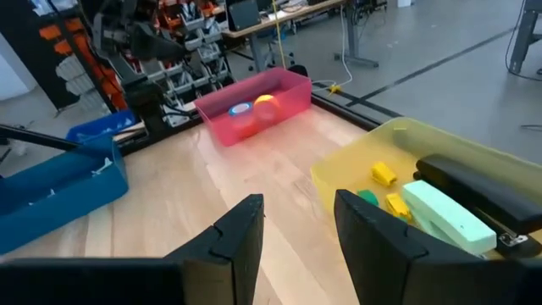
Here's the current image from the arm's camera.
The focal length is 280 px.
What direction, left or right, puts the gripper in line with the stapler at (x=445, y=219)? Right.
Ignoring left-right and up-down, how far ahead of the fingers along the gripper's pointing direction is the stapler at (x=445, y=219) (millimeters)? 153 millimeters.
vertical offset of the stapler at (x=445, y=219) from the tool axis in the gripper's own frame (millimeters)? 113 millimeters down.
